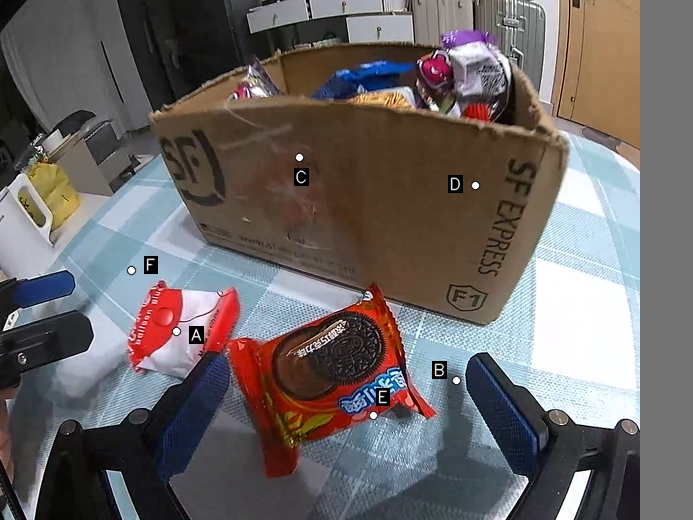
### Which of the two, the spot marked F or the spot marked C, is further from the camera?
the spot marked F

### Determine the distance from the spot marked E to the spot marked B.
0.048 m

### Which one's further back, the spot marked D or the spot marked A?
the spot marked A

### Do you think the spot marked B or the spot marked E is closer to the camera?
the spot marked E

